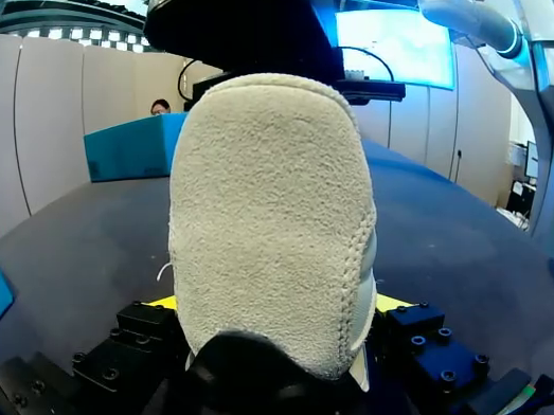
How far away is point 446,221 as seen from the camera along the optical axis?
0.759 ft

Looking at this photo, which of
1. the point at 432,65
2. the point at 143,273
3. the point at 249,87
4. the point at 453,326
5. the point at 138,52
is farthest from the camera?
the point at 138,52

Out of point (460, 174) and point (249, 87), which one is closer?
point (249, 87)

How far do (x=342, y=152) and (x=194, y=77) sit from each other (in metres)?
3.020

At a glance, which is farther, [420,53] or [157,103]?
[157,103]

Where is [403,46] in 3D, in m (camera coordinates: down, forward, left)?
(-1.198, 1.135, -0.923)

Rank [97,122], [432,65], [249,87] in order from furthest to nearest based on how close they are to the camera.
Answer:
[97,122] > [432,65] > [249,87]

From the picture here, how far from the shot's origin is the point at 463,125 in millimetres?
1626

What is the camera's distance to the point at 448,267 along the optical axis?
0.154 m

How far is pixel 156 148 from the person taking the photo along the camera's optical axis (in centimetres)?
43.3

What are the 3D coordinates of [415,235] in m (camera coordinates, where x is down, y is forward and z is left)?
(0.031, 0.209, -0.151)

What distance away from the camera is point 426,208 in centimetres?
27.3

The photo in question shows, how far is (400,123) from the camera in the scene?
1.846 metres

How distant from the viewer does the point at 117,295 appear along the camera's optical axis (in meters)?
0.135

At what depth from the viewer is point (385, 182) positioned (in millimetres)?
380

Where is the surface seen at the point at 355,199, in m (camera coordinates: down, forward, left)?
(-0.002, 0.055, -0.020)

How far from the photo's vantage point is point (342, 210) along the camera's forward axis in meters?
0.055

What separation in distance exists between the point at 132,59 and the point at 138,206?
253.8 centimetres

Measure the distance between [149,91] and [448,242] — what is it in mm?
2858

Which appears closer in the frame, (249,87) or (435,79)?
(249,87)

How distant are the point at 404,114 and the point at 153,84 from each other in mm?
2771

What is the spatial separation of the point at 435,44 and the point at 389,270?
71.95 inches

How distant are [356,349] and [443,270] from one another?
153 millimetres
